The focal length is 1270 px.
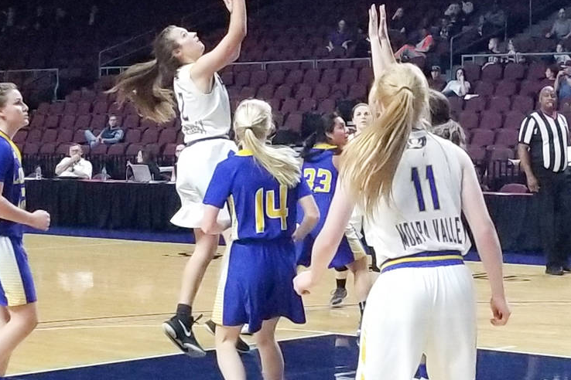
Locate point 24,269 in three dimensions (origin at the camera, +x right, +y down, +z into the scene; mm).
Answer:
(-1143, 347, 5547)

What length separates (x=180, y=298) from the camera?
657cm

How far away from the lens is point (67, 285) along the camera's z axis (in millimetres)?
10617

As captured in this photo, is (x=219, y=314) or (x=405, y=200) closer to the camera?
(x=405, y=200)

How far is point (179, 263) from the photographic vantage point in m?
12.1

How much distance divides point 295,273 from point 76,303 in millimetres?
4561

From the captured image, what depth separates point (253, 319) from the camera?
5164mm

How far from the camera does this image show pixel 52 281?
35.8 ft

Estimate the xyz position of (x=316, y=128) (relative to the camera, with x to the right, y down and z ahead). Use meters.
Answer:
(0.19, -0.39, 7.94)

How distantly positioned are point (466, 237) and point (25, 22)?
2368 centimetres

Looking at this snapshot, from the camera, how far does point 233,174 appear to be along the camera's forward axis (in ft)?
17.2

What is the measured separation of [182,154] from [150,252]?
22.0 ft

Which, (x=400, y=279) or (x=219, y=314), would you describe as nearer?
(x=400, y=279)

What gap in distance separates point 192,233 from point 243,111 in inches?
377

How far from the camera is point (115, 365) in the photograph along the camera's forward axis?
22.7ft

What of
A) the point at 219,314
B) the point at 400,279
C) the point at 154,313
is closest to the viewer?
the point at 400,279

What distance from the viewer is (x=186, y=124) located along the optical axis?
21.7ft

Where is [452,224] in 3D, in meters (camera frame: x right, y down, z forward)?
(0.50, 0.10, 3.79)

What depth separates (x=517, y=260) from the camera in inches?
485

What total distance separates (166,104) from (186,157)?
1.10ft

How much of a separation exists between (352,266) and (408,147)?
177 inches

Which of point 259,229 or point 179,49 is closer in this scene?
point 259,229

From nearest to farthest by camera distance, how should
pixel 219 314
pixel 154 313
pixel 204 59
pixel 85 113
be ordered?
pixel 219 314 → pixel 204 59 → pixel 154 313 → pixel 85 113
